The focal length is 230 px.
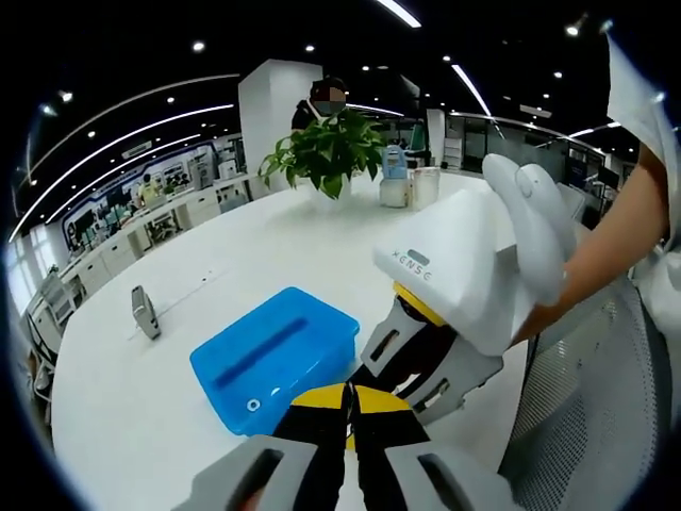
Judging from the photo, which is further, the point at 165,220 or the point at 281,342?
the point at 165,220

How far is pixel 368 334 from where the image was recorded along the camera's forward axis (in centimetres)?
28.4

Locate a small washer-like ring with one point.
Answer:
(253, 405)

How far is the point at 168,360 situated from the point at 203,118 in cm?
525.4

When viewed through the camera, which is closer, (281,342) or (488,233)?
(488,233)

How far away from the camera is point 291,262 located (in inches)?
18.04

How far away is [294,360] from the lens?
0.254m

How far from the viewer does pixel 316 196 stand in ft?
2.387

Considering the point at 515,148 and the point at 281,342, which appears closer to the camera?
the point at 281,342

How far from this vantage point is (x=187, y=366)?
239 millimetres

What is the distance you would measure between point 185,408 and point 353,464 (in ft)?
0.698

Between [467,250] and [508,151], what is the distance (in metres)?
6.473

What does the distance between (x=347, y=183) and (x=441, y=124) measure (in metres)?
6.046

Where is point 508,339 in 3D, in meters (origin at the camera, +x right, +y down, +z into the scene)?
(0.061, 0.025, 0.069)

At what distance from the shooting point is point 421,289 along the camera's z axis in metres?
0.071

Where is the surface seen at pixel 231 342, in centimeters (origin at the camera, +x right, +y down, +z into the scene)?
(-14.5, 8.2, 23.3)

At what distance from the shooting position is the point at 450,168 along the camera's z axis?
17.532ft

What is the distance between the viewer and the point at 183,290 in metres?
0.401
